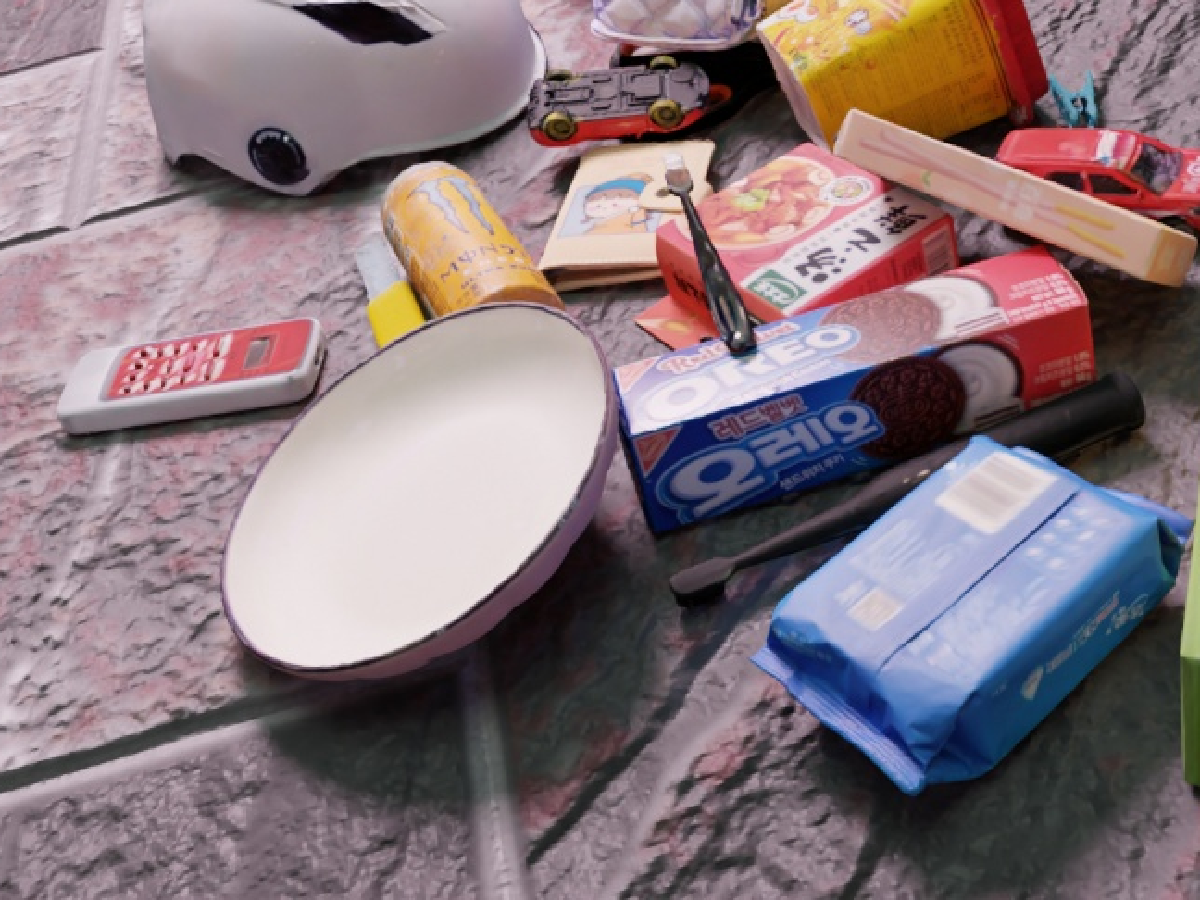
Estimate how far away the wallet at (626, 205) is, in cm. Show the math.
Edges: (541, 272), (714, 144)
Physical span ~ 11.6 cm
Span in pixels = sqrt((714 - 541)**2 + (272 - 144)**2) = 215 px
Focal length ~ 1700 px
Depth = focal length * physical span / span in pixels = 1700 * 11.6 / 215 = 91.7 cm
